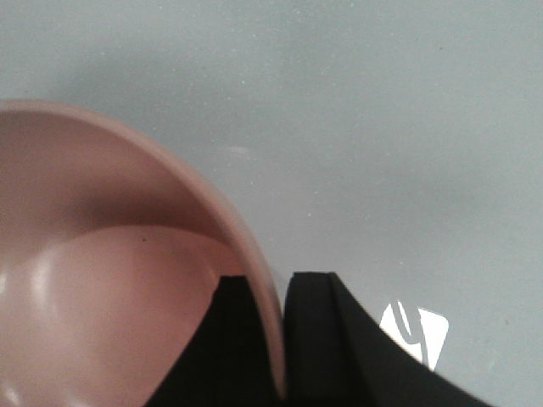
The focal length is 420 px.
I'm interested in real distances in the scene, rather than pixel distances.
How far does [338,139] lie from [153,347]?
10.8 centimetres

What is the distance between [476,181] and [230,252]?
102 millimetres

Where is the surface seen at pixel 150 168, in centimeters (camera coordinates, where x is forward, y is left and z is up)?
(13.7, 3.9, 0.8)

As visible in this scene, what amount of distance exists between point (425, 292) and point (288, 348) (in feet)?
0.36

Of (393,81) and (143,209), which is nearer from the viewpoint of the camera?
(143,209)

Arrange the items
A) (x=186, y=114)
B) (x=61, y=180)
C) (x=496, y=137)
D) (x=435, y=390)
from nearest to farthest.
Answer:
(x=435, y=390) → (x=61, y=180) → (x=496, y=137) → (x=186, y=114)

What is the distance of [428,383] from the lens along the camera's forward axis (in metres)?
0.07

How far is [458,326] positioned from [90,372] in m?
0.14

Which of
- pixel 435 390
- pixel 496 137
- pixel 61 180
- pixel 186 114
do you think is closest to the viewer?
pixel 435 390

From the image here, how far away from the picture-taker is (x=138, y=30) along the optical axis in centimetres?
19.2

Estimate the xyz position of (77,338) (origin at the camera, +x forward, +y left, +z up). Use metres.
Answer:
(0.152, 0.069, -0.052)

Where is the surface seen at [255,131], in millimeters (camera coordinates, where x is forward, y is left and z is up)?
(182, 6, 27)

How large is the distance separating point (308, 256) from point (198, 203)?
5.7 cm

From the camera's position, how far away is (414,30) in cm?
17.1

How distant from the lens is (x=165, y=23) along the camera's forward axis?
0.19 m

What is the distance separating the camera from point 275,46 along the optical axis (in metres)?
0.18

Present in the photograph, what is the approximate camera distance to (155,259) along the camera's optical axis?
15.4cm

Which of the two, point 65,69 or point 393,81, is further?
point 65,69

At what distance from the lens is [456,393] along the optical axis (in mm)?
67

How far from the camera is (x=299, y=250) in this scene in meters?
0.18

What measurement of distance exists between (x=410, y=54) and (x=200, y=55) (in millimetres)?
89

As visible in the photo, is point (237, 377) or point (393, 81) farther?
point (393, 81)

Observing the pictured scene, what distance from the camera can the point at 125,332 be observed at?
0.15m
